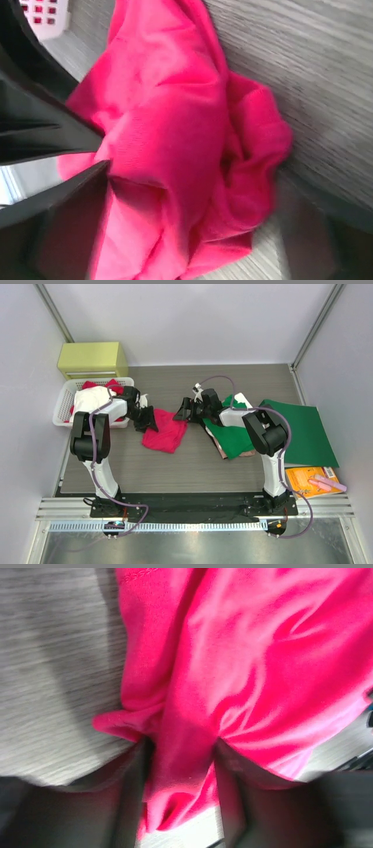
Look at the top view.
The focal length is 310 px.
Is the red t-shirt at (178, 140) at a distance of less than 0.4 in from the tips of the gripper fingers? no
